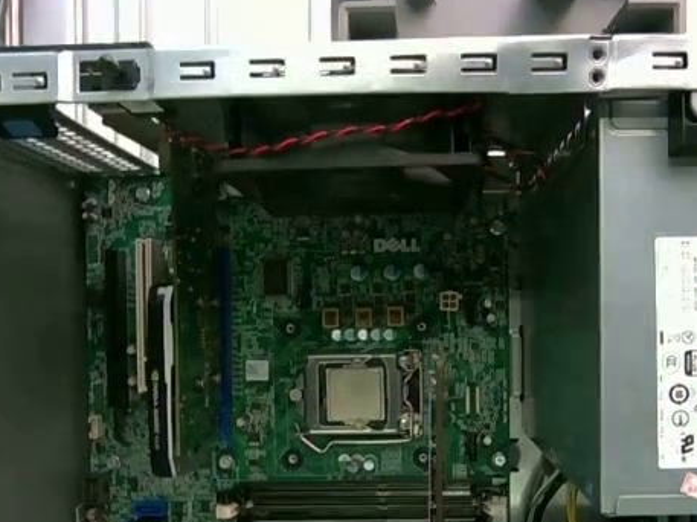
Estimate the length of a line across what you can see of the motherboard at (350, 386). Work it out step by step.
True size ~ 24.2 cm
Endpoints: (89, 385), (509, 387)
Size in pixels = sqrt((509 - 89)**2 + (387 - 385)**2) = 420 px
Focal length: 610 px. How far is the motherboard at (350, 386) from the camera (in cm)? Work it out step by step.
Distance from the camera = focal length * true size / size in pixels = 610 * 24.2 / 420 = 35.1 cm
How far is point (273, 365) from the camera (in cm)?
34.6
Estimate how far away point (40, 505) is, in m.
0.31
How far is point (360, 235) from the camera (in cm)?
34.3
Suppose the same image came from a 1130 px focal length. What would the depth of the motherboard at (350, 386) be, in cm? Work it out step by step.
Distance from the camera = focal length * true size / size in pixels = 1130 * 24.2 / 420 = 65.1 cm
